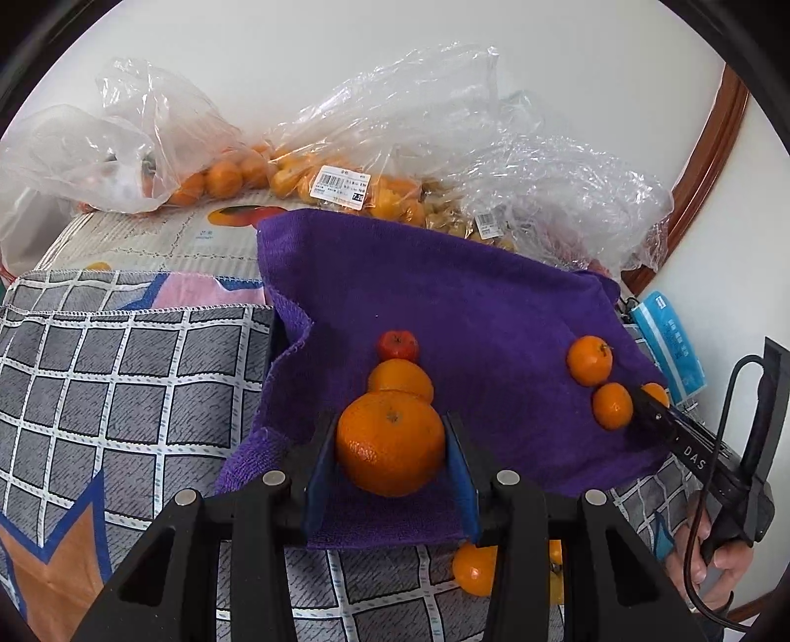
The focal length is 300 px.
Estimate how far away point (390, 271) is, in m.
0.23
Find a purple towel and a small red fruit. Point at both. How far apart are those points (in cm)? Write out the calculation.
Purple towel: pixel (494, 319), depth ≈ 23.8 cm
Small red fruit: pixel (396, 344), depth ≈ 16.6 cm
Gap in the image plane ≈ 8.5 cm
Depth gap = 23.8 - 16.6 = 7.2 cm
Straight-line distance = √(gap in the image plane² + depth gap²) = √(8.5² + 7.2²) = 11.1 cm
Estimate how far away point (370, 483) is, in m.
0.09
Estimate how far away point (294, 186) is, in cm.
26.7
